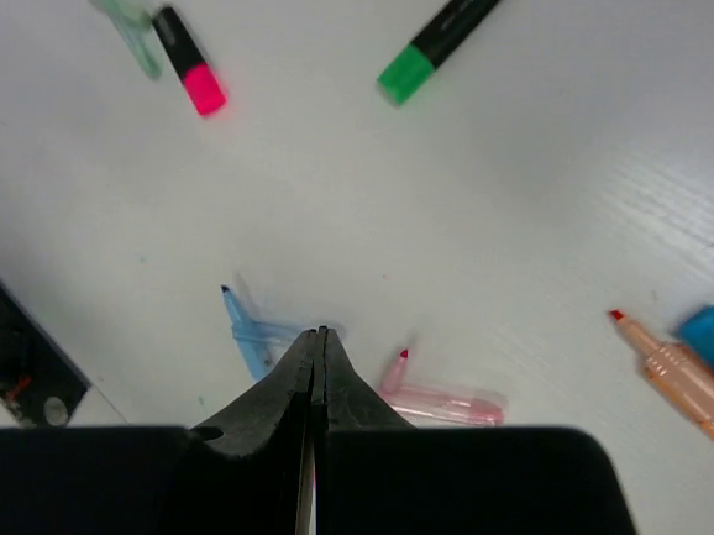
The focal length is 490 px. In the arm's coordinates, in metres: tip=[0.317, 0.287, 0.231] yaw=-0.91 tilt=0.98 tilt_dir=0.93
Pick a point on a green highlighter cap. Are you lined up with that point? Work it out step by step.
Green highlighter cap: pixel (411, 68)
Spot straight below the gripper: (439, 317)
Gap right in the picture ≈ -0.009 m
Gap up in the picture ≈ 0.165 m
Picture right, in the arm's axes = (cos(yaw), sin(yaw)) = (cos(-0.91), sin(-0.91)) = (0.614, -0.790)
Picture up, in the arm's axes = (-sin(yaw), cos(yaw)) = (0.790, 0.614)
Move = gap right × picture right + gap up × picture up = -0.009 × (0.614, -0.790) + 0.165 × (0.790, 0.614) = (0.125, 0.108) m
Target = tip + move = (0.317, 0.287) + (0.125, 0.108) = (0.442, 0.395) m
Distance to move = √(0.125² + 0.108²) = 0.165 m
Lined up (within 0.02 m)? 0.165 ≥ 0.02, so no
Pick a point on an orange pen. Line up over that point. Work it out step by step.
Orange pen: pixel (681, 377)
Spot straight below the gripper: (439, 317)
Gap right in the picture ≈ 0.137 m
Gap up in the picture ≈ -0.034 m
Picture right, in the arm's axes = (cos(yaw), sin(yaw)) = (cos(-0.91), sin(-0.91)) = (0.614, -0.790)
Picture up, in the arm's axes = (-sin(yaw), cos(yaw)) = (0.790, 0.614)
Move = gap right × picture right + gap up × picture up = 0.137 × (0.614, -0.790) + (-0.034) × (0.790, 0.614) = (0.057, -0.129) m
Target = tip + move = (0.317, 0.287) + (0.057, -0.129) = (0.374, 0.158) m
Distance to move = √(0.057² + (-0.129)²) = 0.141 m
Lined up to begin with (within 0.02 m)? 0.141 ≥ 0.02, so no
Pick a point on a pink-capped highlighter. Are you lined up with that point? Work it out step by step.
Pink-capped highlighter: pixel (198, 78)
Spot straight below the gripper: (439, 317)
Gap right in the picture ≈ -0.184 m
Gap up in the picture ≈ 0.194 m
Picture right, in the arm's axes = (cos(yaw), sin(yaw)) = (cos(-0.91), sin(-0.91)) = (0.614, -0.790)
Picture up, in the arm's axes = (-sin(yaw), cos(yaw)) = (0.790, 0.614)
Move = gap right × picture right + gap up × picture up = -0.184 × (0.614, -0.790) + 0.194 × (0.790, 0.614) = (0.040, 0.264) m
Target = tip + move = (0.317, 0.287) + (0.040, 0.264) = (0.357, 0.551) m
Distance to move = √(0.040² + 0.264²) = 0.267 m
Lined up (within 0.02 m)? 0.267 ≥ 0.02, so no
